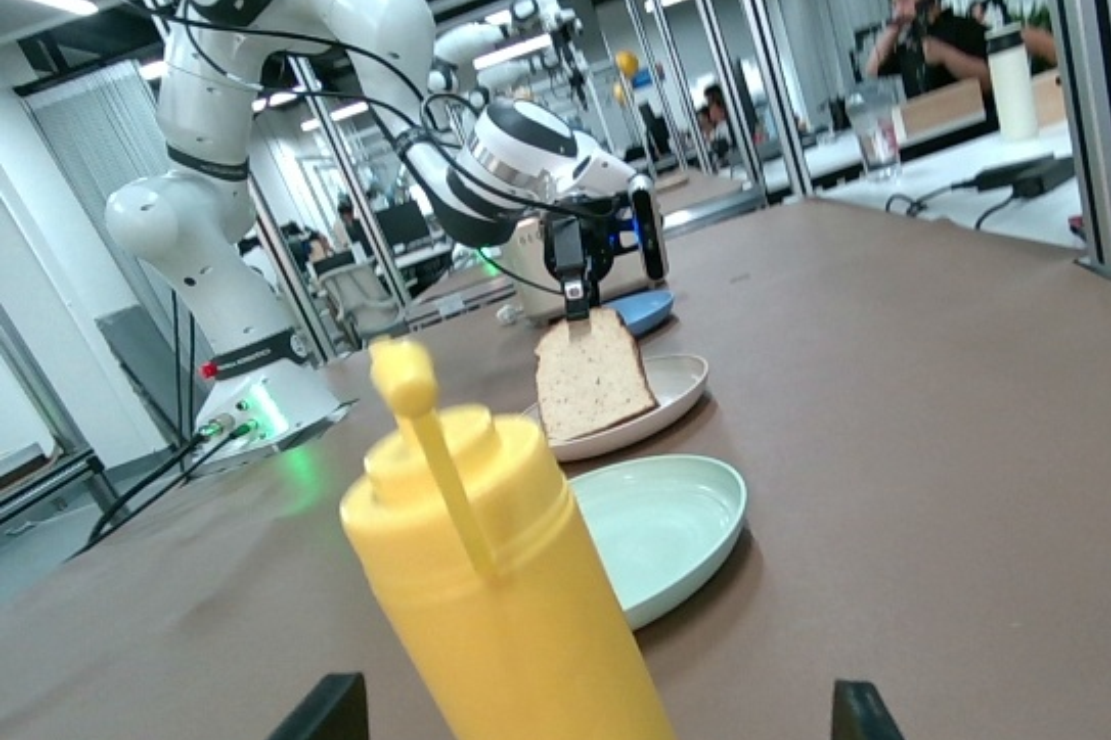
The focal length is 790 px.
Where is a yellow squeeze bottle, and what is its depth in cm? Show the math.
Pixel: (526, 665)
Edge pixels: (419, 671), (608, 583)
Size in the image = √((608 - 419)² + (671 - 583)²) = 208 px
Actual size ≈ 5.9 cm
Distance from the camera = focal length · actual size / size in the image = 790 · 5.9 / 208 = 22.4 cm
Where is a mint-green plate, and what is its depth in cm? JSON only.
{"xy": [663, 520], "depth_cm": 50.2}
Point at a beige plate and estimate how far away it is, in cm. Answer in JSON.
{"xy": [676, 401], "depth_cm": 67.0}
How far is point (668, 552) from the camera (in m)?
0.461
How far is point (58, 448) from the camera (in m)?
1.850
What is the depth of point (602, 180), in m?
0.750
